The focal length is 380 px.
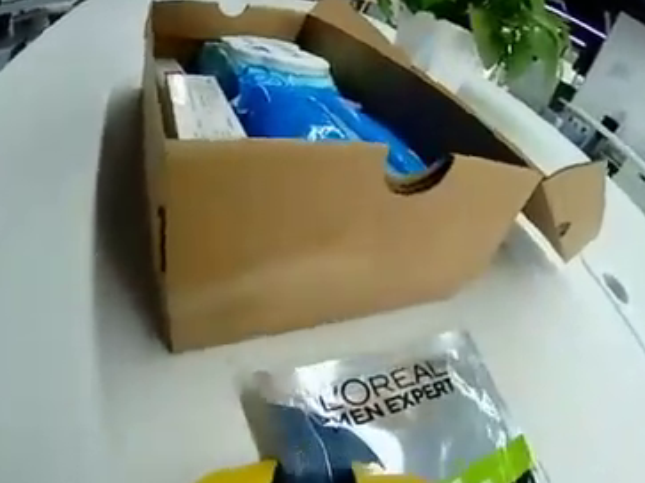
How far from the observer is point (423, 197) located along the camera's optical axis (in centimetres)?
12.5

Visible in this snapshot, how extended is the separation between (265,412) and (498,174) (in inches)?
5.04

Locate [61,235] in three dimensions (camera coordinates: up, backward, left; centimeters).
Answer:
(0.8, -15.9, 13.4)

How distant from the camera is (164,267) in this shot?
0.10 m

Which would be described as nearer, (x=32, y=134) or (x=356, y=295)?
(x=356, y=295)

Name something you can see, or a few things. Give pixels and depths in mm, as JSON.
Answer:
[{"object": "white carton", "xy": [191, 107], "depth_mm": 152}, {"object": "box", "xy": [295, 238], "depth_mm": 114}]

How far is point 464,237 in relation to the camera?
0.16 metres

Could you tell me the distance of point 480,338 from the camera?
7.38 inches

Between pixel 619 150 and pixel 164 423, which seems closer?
pixel 164 423

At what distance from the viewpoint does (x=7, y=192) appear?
169 millimetres

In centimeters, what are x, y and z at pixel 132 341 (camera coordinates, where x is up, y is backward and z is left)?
(-3.8, -13.2, 7.6)

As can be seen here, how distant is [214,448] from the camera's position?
111 mm

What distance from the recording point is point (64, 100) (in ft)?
0.87

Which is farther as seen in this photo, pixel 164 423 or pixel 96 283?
pixel 96 283

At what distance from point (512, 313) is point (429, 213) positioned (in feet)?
0.41

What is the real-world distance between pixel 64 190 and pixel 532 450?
0.954ft

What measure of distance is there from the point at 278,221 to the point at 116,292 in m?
0.09

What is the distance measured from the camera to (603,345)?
0.22 metres
